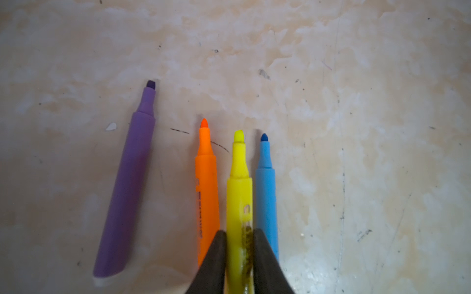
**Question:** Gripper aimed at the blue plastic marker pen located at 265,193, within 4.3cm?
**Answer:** yes

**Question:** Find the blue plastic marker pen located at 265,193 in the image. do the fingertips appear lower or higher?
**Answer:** lower

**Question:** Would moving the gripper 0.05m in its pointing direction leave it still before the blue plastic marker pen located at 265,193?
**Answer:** no

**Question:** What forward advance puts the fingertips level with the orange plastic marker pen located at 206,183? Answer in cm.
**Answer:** 2.5cm

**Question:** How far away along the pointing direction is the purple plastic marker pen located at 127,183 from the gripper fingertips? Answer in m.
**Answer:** 0.019m

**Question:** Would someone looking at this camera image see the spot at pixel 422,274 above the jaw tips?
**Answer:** no

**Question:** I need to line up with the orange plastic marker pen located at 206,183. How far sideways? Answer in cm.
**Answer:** left: 2.1cm

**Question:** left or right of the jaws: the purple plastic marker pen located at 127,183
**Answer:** left

